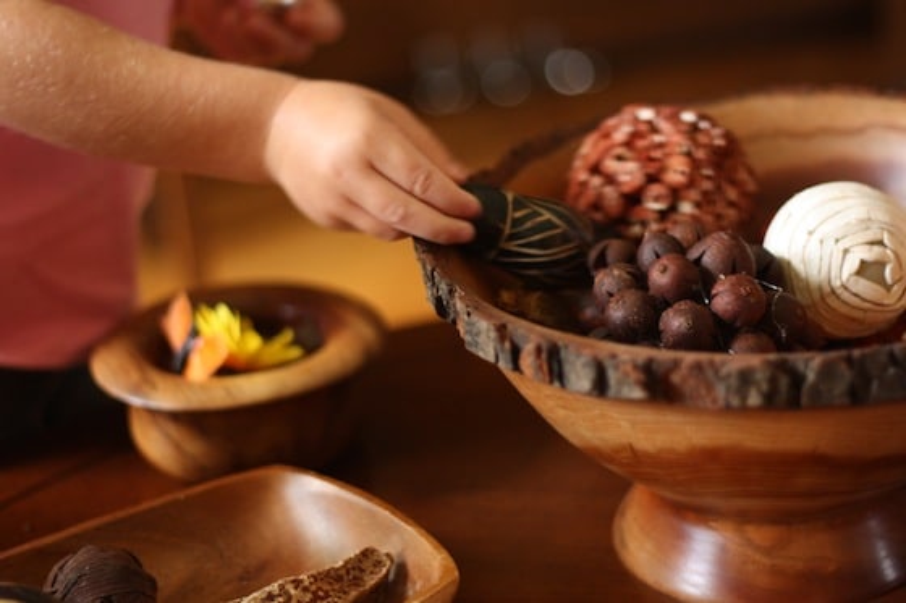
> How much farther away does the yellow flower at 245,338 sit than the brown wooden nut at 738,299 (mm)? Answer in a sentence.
The yellow flower at 245,338 is farther from the camera than the brown wooden nut at 738,299 by 208 mm.
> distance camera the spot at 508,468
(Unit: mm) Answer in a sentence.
From the viewpoint of this photo, the spot at 508,468 is 1078 mm away.
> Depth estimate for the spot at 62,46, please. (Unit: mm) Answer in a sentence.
The range from the camera to the spot at 62,46 is 1004 mm.
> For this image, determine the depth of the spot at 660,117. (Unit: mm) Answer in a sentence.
In camera coordinates, the spot at 660,117 has a depth of 1054 mm.
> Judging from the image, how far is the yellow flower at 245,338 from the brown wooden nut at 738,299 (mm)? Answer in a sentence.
A string stretched from the yellow flower at 245,338 to the brown wooden nut at 738,299 would measure 321 mm.
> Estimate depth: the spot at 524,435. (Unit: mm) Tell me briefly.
The depth of the spot at 524,435 is 1108 mm.
